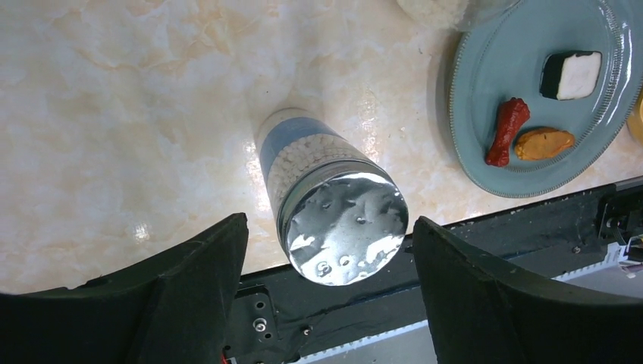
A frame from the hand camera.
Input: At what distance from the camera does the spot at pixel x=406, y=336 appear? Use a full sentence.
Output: The photo places the spot at pixel x=406, y=336 at a depth of 0.390 m.
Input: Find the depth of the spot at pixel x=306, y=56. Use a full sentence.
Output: Measured from the camera, the spot at pixel x=306, y=56 is 0.253 m away.
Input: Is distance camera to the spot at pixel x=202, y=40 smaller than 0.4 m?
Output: Yes
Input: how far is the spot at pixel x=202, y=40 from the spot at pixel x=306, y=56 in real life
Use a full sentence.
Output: The direct distance between the spot at pixel x=306, y=56 and the spot at pixel x=202, y=40 works out to 0.076 m.
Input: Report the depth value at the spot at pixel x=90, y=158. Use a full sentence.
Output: In camera coordinates, the spot at pixel x=90, y=158 has a depth of 0.238 m.
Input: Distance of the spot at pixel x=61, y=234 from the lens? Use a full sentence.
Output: From where the picture was taken, the spot at pixel x=61, y=234 is about 0.252 m away.
